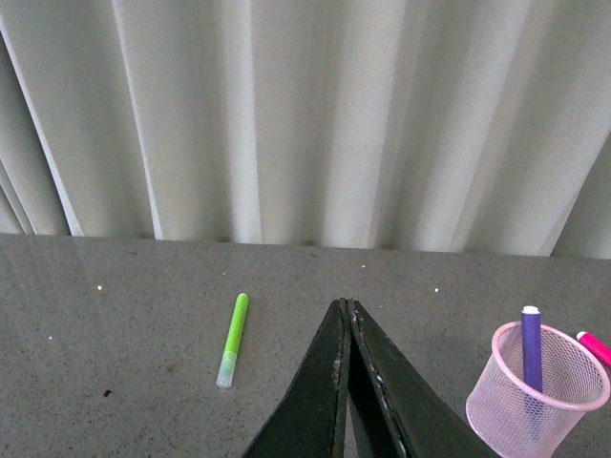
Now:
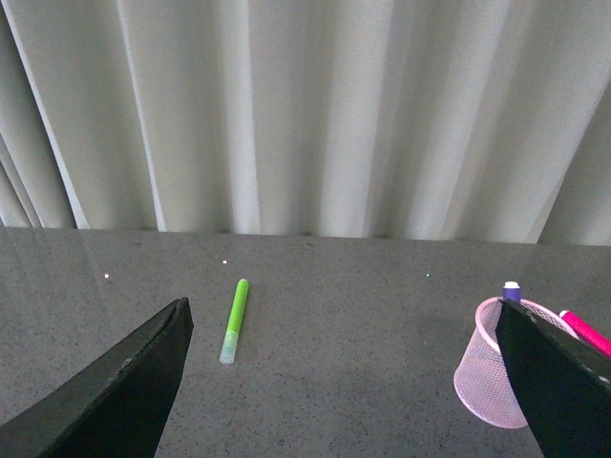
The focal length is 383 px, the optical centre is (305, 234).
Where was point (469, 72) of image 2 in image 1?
[484, 78]
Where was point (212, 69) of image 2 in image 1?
[212, 71]
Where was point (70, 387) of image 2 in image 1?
on the gripper
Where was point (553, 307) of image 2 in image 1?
[569, 327]
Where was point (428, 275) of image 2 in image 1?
[436, 290]
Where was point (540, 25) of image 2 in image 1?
[561, 27]
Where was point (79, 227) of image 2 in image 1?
[73, 234]
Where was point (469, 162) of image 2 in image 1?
[481, 171]
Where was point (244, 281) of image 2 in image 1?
[244, 296]
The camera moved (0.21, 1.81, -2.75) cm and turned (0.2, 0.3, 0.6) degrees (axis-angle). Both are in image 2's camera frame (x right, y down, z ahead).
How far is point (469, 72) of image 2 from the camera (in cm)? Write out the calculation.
In image 1: (484, 78)
Lens distortion: small
Without the rotation = (484, 78) rotated by (-0.2, -0.3, -0.6) degrees = (480, 78)
Disparity in x = 480 - 469 = 11 px
Pixels from centre = 480 - 305 = 175 px
Depth = (focal length * move right - pixels from centre * move ahead) / disparity = (383 * 0.21 - 175 * (-2.75)) / 11 = (80.43 - (-481.25)) / 11 = 561.68 / 11 = 51.1 cm
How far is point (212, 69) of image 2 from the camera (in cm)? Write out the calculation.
In image 1: (212, 71)
Lens distortion: small
Without the rotation = (212, 71) rotated by (-0.2, -0.3, -0.6) degrees = (208, 73)
Disparity in x = 208 - 212 = -4 px, too small to triangulate
Depth by eye: about 54.0 cm
